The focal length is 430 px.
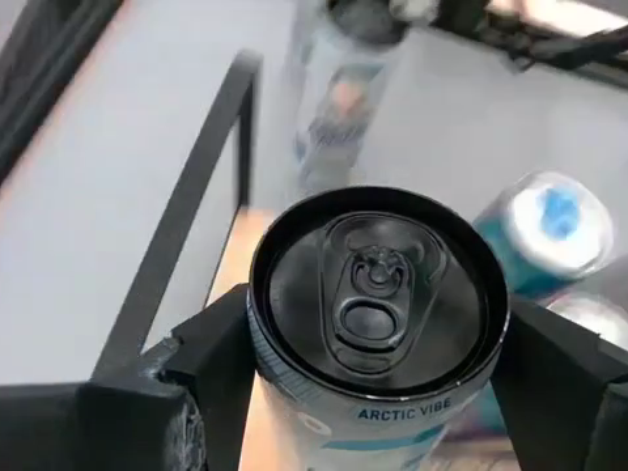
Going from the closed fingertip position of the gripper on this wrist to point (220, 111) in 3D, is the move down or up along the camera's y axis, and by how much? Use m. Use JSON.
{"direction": "up", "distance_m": 0.073}

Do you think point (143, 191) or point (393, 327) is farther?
point (143, 191)

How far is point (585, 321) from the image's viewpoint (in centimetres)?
15.9

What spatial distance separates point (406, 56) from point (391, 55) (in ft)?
0.819

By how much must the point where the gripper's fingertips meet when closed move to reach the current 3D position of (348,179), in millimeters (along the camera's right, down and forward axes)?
(16, -68, 260)

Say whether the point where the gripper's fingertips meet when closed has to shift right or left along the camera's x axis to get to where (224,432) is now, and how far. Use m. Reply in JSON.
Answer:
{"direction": "left", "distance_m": 0.031}

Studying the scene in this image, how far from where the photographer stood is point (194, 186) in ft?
0.528

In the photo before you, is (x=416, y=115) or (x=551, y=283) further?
(x=416, y=115)

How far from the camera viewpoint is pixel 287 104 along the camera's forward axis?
0.422 meters

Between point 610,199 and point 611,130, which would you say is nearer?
point 610,199

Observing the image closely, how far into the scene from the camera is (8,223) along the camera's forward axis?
12.71 inches

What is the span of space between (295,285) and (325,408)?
0.025 meters

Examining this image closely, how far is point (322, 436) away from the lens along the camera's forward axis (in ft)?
0.278

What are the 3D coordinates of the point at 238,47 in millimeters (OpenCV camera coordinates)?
(-78, -196, 445)

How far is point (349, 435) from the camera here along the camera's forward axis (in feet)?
0.266

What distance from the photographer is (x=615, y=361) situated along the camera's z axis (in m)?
0.065

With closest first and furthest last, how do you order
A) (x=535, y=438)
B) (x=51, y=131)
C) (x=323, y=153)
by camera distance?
(x=535, y=438), (x=323, y=153), (x=51, y=131)

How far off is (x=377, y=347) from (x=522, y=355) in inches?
1.16

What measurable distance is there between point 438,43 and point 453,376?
0.515 m

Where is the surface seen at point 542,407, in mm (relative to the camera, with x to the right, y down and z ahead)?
(42, 32, 76)

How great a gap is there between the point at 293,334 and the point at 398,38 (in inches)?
9.43

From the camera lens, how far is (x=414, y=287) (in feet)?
0.290

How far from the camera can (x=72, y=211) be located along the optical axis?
335 mm

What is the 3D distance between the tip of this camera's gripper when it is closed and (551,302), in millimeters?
107

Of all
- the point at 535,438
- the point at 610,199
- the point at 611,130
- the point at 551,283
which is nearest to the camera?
the point at 535,438

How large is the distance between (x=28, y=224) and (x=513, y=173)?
1.440 ft

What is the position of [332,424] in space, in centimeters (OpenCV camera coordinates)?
(0.4, 3.6, 8.0)
